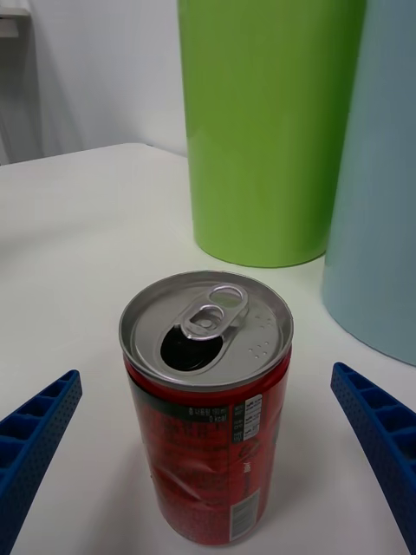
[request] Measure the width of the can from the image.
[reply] 1.8 inches
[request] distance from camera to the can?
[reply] 3.3 inches
